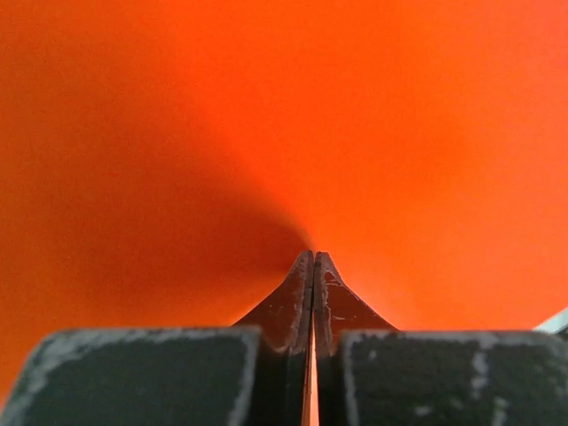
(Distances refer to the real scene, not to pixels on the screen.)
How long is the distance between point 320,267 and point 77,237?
3.13 inches

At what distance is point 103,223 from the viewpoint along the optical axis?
5.19 inches

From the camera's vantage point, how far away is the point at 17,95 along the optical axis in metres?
0.120

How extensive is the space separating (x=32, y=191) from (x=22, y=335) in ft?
0.149

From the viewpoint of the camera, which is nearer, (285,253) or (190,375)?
(190,375)

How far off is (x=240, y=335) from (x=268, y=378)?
1.2 centimetres

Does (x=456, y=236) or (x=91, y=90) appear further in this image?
(x=456, y=236)

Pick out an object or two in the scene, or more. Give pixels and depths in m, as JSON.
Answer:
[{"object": "orange lid", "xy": [205, 132], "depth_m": 0.141}]

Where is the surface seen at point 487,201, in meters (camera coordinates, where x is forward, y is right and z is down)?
(0.197, 0.110, -0.006)

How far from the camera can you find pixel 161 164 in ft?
0.449

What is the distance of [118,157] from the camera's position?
0.433 feet

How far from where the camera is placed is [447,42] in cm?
17.5

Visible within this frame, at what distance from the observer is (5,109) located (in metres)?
0.119

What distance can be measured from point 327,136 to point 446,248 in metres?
0.088

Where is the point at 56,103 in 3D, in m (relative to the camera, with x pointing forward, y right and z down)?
(0.124, -0.070, -0.034)

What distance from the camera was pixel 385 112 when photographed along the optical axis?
16.6 centimetres

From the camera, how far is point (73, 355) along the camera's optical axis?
1.35 inches

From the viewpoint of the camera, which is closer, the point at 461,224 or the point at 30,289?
the point at 30,289
